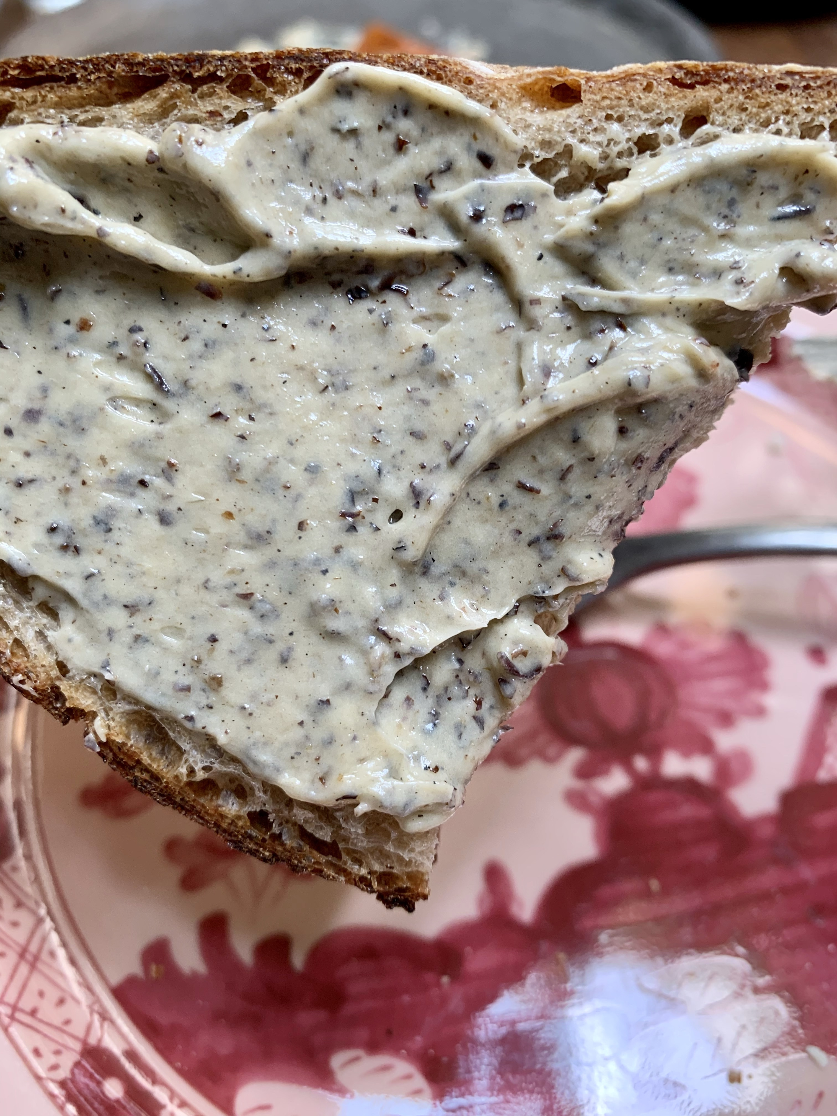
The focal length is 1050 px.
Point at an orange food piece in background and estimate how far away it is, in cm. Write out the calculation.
Position in the image: (392, 43)
Endpoints: (361, 37), (446, 51)
Size in the image = √((446 − 361)² + (51 − 37)²) = 86 px
True size ≈ 2.8 cm
Depth = focal length × true size ÷ size in the image = 1050 × 2.8 ÷ 86 = 34.2 cm
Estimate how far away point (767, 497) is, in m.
0.269
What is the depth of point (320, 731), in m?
0.181
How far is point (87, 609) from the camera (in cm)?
18.0
